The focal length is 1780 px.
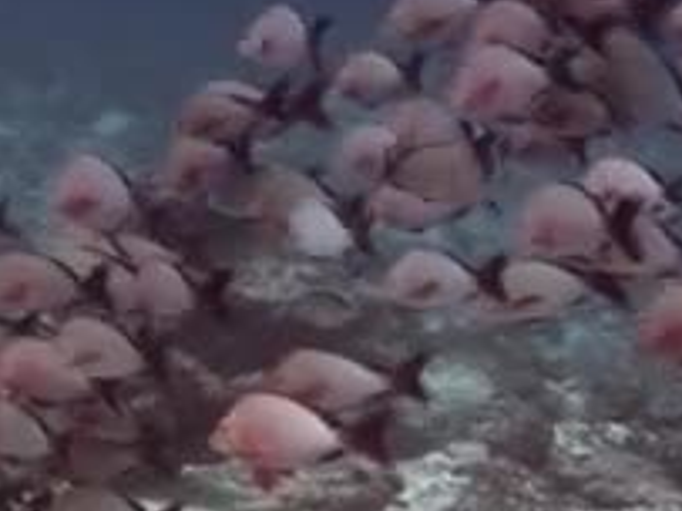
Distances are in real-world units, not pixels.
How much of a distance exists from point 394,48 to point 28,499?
3.15 metres

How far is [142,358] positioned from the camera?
741 centimetres

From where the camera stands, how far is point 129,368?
7.39 metres

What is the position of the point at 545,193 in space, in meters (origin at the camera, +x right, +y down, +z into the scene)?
(0.85, -0.26, 7.54)

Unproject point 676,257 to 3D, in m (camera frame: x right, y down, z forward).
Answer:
(1.37, 0.00, 7.49)

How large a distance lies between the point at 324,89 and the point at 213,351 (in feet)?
15.5

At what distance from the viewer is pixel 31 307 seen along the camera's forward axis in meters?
7.77

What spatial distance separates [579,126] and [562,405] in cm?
744

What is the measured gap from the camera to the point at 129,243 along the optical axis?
7.88 metres

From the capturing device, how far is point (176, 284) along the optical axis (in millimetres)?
7662

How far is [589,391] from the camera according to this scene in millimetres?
15470

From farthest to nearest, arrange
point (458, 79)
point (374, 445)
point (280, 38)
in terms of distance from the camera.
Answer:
point (280, 38), point (458, 79), point (374, 445)

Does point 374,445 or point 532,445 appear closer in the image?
point 374,445

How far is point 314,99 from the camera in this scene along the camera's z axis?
8.19 meters

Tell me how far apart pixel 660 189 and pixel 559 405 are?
23.3 ft

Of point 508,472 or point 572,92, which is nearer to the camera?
point 572,92

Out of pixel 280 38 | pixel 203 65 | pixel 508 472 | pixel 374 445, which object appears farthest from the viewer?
pixel 203 65

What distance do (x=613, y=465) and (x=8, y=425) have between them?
283 inches

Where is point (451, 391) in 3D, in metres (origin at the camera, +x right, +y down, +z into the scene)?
(0.91, 1.12, 14.99)

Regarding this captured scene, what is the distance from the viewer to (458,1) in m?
8.74

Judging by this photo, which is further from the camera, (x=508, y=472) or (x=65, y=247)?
(x=508, y=472)

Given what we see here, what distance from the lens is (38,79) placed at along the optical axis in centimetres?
3609

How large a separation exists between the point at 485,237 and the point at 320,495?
11.8 m
